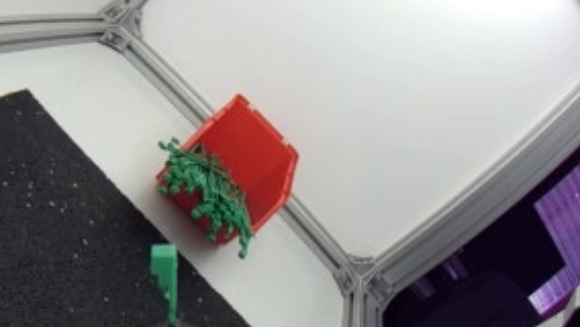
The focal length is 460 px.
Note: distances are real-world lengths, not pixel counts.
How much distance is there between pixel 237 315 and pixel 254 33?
517 mm

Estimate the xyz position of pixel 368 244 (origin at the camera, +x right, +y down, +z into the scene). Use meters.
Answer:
(0.162, 0.157, 0.918)

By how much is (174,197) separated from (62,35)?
332mm

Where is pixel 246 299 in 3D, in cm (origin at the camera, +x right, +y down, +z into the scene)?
(-5.5, 18.0, 59.8)

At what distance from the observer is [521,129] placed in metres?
0.818

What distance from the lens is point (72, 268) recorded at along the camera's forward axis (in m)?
0.379

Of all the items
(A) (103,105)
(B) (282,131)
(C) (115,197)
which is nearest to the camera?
(C) (115,197)

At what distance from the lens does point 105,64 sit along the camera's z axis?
2.464 ft

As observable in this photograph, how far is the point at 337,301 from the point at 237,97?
16.19 inches

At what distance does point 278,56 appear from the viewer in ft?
2.759

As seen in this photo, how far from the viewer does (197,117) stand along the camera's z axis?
0.850 metres

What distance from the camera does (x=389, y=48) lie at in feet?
2.670

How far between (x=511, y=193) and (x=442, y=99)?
218 millimetres

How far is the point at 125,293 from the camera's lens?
1.356ft

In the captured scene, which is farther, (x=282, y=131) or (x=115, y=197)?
(x=282, y=131)

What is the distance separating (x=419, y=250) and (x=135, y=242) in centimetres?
57.9

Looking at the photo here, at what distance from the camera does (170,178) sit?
471 millimetres

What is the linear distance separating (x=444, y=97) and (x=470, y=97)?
0.173 feet

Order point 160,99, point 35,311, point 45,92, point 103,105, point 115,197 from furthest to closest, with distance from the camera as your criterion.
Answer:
point 160,99 → point 103,105 → point 45,92 → point 115,197 → point 35,311

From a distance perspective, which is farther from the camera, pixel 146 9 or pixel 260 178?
pixel 146 9

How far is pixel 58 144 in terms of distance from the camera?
18.96 inches

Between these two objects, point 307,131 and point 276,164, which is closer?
point 276,164

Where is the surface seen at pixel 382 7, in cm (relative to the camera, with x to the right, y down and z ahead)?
(17.8, -27.8, 79.5)
